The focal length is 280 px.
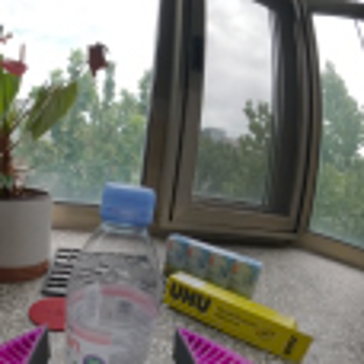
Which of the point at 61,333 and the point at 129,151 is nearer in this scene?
the point at 61,333

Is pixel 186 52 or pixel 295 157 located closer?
pixel 186 52

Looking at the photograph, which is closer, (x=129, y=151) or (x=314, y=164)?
(x=129, y=151)

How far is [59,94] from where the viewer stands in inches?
19.72

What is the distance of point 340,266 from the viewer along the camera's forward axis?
875 millimetres

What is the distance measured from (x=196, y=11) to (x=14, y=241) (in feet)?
2.748

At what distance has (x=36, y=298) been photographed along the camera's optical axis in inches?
14.57

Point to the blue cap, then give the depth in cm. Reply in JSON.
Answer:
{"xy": [129, 202], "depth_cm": 15.1}

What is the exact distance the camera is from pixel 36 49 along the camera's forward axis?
2.421ft

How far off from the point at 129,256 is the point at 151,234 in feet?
2.541

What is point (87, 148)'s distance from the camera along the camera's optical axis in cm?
83.7

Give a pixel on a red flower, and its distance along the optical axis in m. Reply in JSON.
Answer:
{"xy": [8, 151], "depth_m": 0.446}

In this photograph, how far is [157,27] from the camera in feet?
2.759

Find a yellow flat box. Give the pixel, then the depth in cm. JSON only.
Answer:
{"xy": [241, 321], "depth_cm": 37.1}

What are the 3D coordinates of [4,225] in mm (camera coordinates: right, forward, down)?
(-284, 383, 64)

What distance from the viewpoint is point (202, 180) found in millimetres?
965

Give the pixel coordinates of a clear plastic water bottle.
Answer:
(109, 317)

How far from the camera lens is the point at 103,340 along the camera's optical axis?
0.136 meters

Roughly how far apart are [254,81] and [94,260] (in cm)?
101.6

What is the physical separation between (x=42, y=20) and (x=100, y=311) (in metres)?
0.945

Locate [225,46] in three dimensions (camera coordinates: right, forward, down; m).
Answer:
(0.186, 0.943, -0.503)
